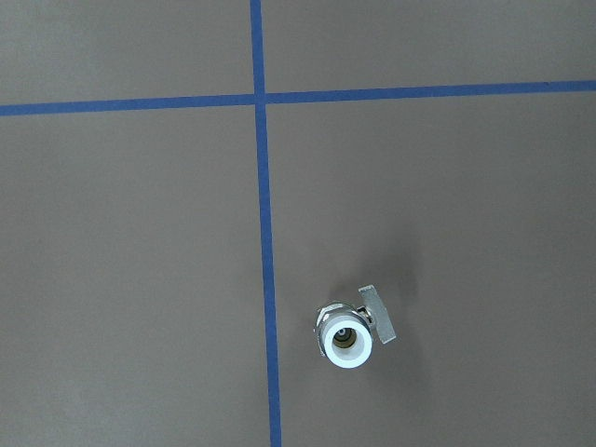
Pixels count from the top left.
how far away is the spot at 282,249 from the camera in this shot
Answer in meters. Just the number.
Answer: 0.385
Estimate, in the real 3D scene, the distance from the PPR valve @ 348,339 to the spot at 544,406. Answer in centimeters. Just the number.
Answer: 20.2
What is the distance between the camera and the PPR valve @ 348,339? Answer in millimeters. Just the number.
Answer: 345
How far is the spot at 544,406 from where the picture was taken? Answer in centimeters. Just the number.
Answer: 39.0
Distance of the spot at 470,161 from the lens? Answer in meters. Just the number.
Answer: 0.385
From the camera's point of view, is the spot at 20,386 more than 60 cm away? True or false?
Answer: False
